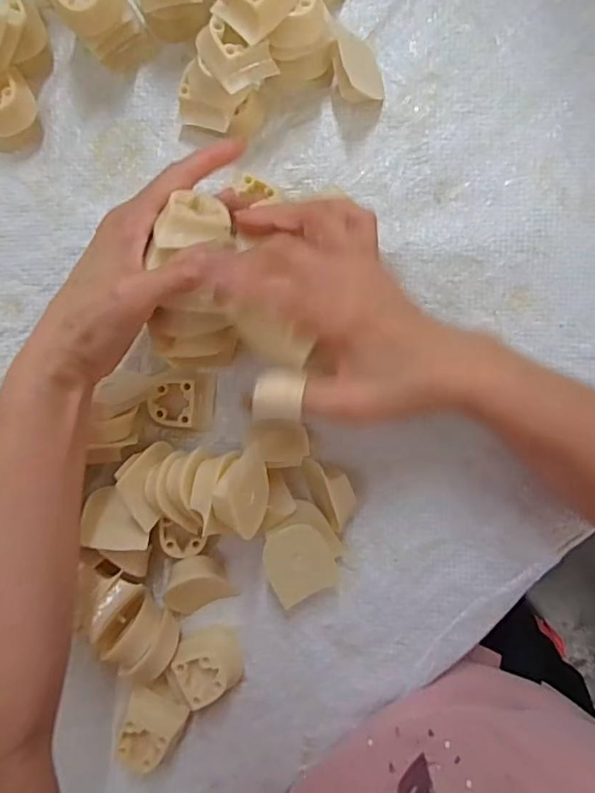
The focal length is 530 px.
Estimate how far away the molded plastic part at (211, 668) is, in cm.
33.3
